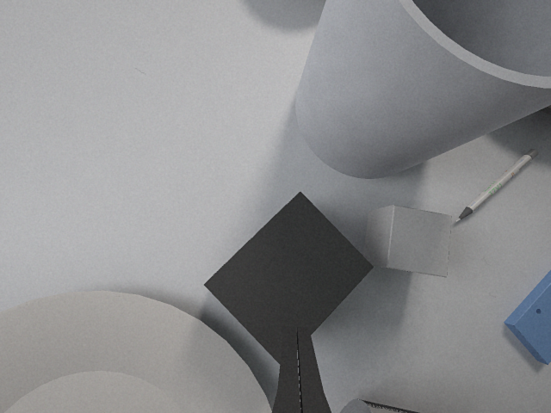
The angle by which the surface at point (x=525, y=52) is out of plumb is 0 deg.
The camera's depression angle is 81 deg.
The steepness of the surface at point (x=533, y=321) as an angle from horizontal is 0 deg.
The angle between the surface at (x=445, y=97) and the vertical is 0 deg.
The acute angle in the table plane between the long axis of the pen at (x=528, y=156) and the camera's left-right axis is 38 deg.
